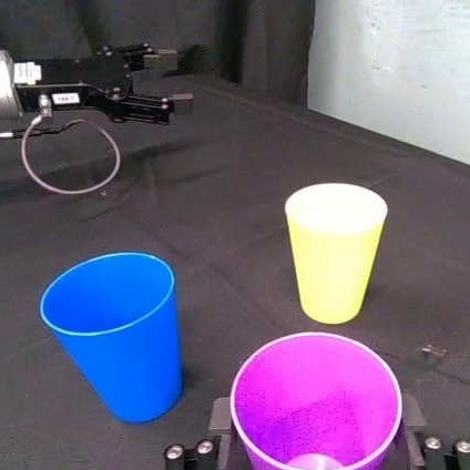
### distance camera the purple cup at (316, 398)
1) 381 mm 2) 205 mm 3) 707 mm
2)

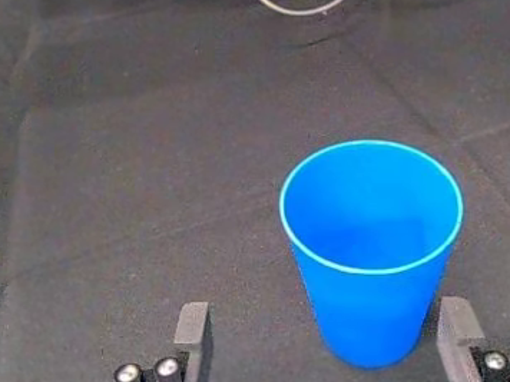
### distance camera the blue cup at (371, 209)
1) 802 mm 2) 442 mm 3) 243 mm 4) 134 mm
3)

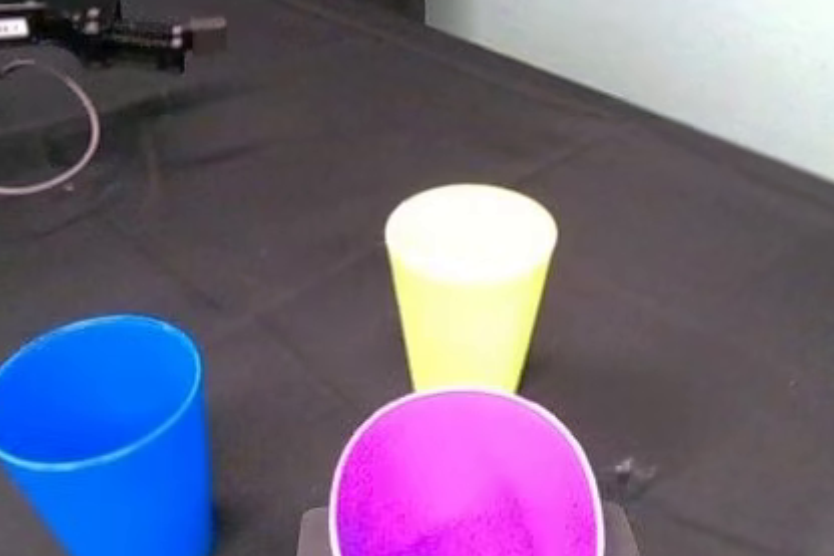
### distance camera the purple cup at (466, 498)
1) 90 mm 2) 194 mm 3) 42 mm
2)

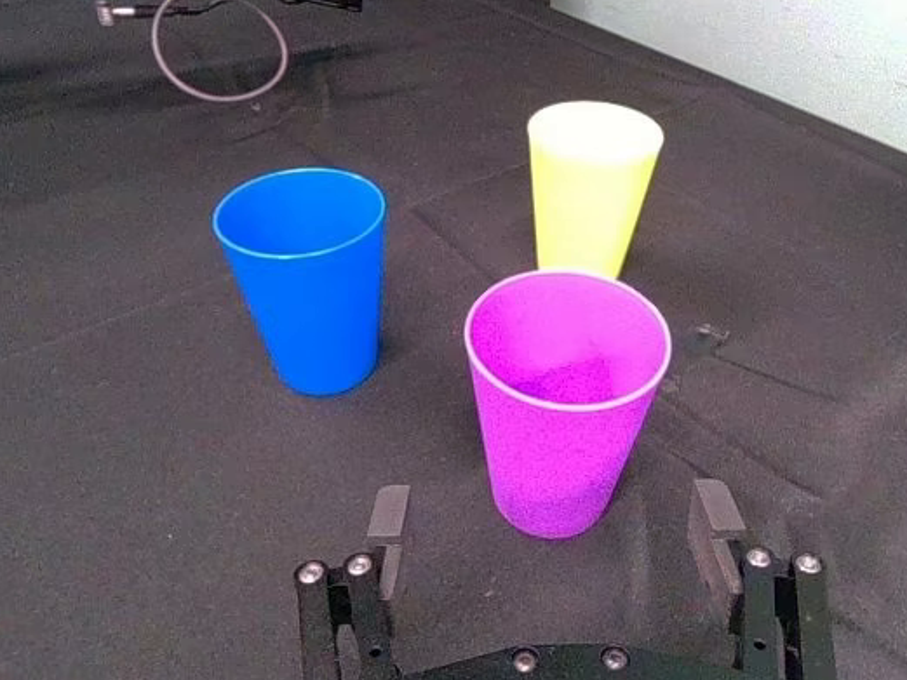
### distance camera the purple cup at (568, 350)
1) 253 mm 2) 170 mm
1)

